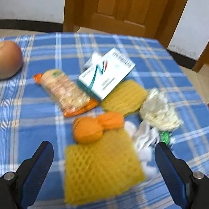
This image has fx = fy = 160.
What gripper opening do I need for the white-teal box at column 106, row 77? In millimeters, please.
51 millimeters.
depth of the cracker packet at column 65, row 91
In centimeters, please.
22.4 centimeters.
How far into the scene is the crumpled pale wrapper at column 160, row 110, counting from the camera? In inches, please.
8.1 inches.
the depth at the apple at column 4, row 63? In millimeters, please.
208 millimeters.
